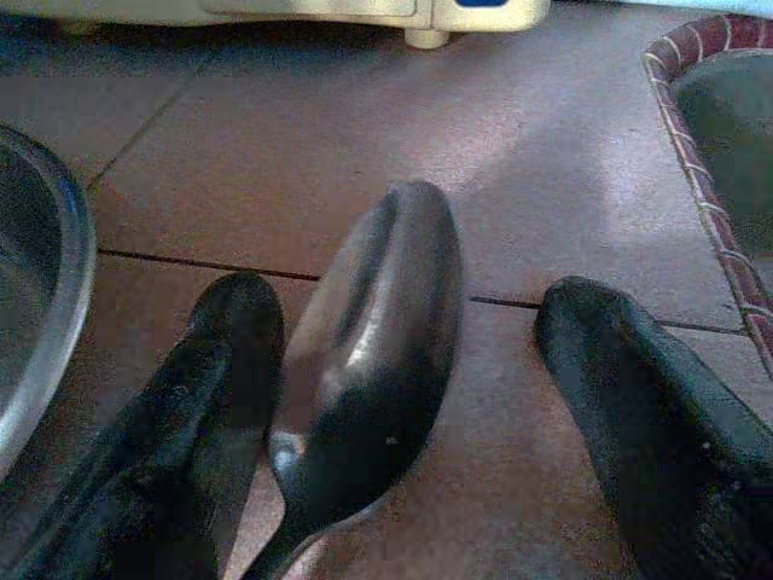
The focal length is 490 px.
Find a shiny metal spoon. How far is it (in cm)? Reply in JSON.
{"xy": [368, 364], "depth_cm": 7.9}
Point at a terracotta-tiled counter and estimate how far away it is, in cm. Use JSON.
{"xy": [364, 145], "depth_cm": 16.0}
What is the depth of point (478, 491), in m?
0.091
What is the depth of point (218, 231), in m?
0.134
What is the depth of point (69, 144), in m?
0.160
